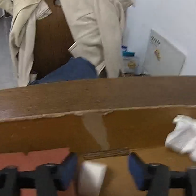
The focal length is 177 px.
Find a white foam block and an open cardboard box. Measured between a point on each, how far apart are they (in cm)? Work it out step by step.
White foam block: at (92, 180), depth ≈ 15.5 cm
Open cardboard box: at (94, 130), depth ≈ 18.1 cm
Gap across the image ≈ 4.4 cm
Depth gap = 18.1 - 15.5 = 2.6 cm
Distance = sqrt(gap across the image^2 + depth gap^2) = sqrt(4.4^2 + 2.6^2) = 5.1 cm
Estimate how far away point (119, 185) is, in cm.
18.0
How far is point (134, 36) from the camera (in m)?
1.393
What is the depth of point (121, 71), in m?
0.862
